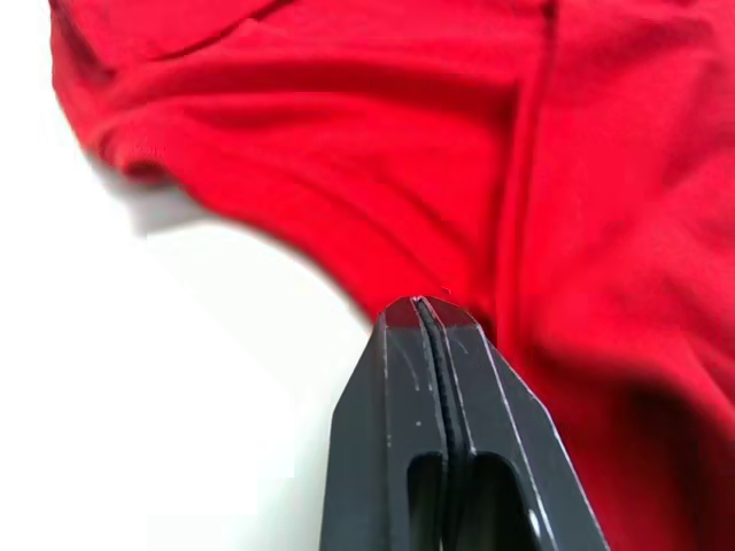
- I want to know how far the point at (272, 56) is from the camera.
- Roughly 0.138 meters.
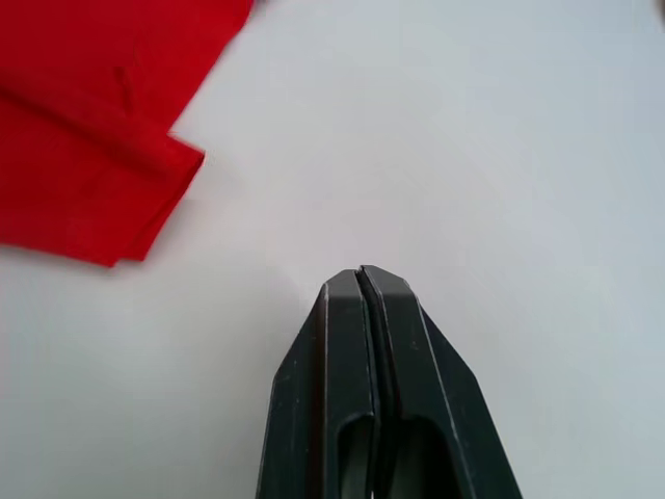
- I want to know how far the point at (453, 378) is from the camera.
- Roughly 0.060 meters.
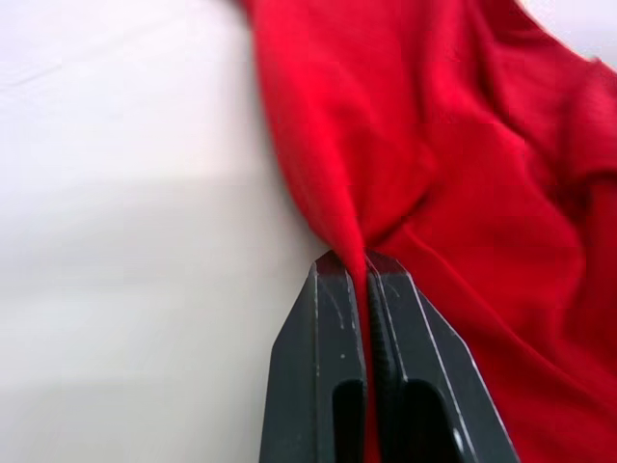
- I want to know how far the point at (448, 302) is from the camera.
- Roughly 0.093 meters.
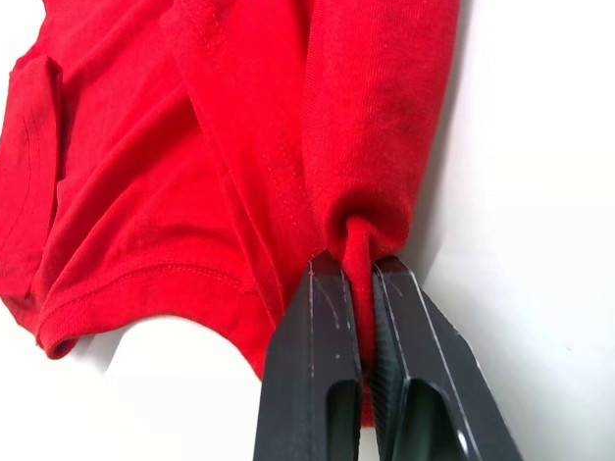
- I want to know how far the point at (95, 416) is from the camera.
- Roughly 0.178 meters.
